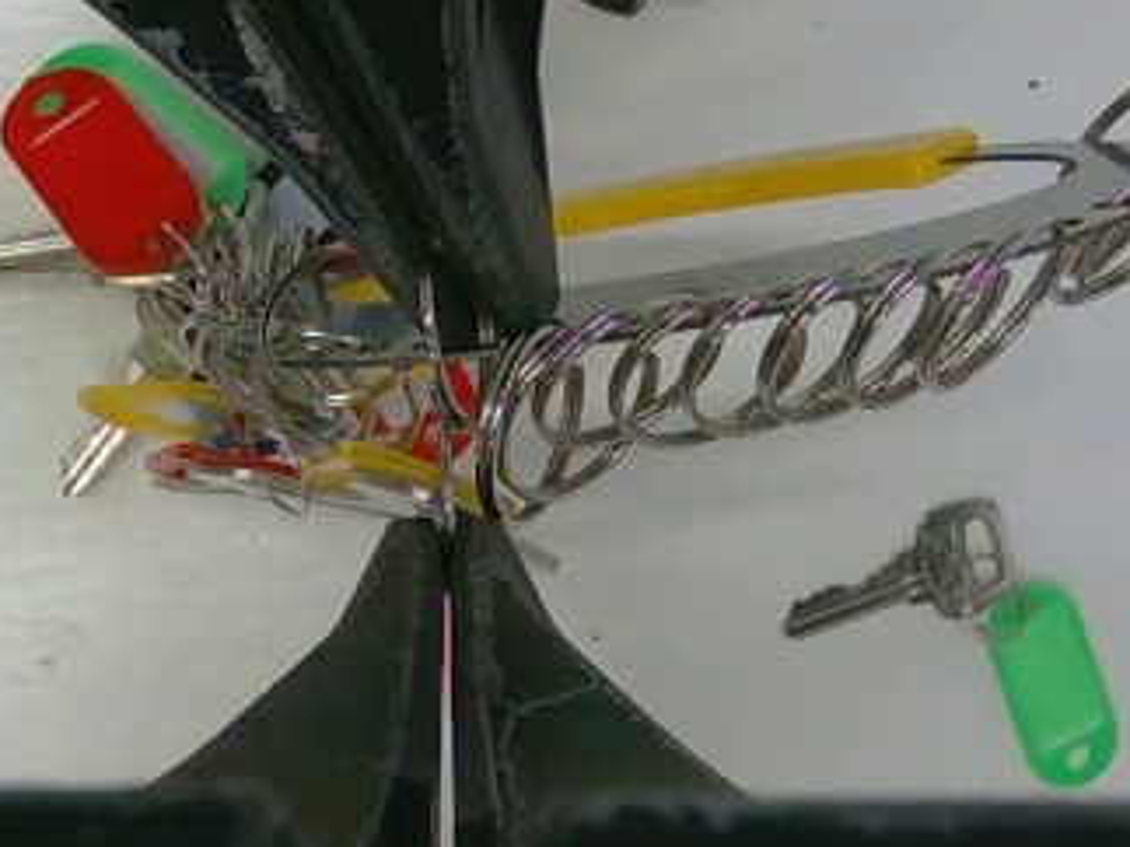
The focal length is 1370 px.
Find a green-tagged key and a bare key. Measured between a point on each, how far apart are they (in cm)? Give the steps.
Green-tagged key: at (1040, 645), depth: about 29.0 cm
Bare key: at (953, 568), depth: about 28.6 cm
Difference across the image: about 2.6 cm
Depth difference = 29.0 - 28.6 = 0.4 cm
Straight-line distance = sqrt(difference across the image^2 + depth difference^2) = sqrt(2.6^2 + 0.4^2) = 2.6 cm
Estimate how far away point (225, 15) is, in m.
0.107
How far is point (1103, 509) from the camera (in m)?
0.293
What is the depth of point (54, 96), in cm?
23.6
